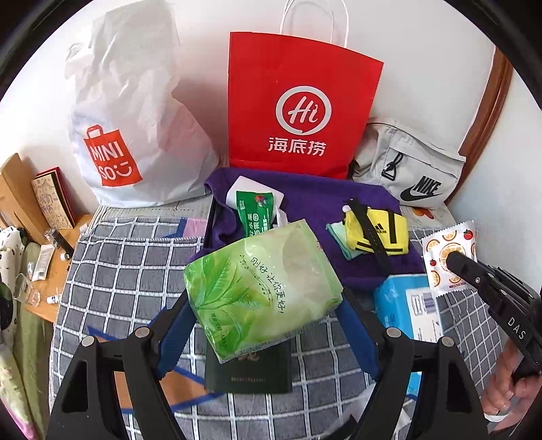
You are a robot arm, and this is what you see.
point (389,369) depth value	5cm
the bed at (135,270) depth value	25cm
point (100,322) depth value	20cm
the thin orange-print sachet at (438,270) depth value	14cm
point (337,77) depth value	22cm
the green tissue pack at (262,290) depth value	10cm
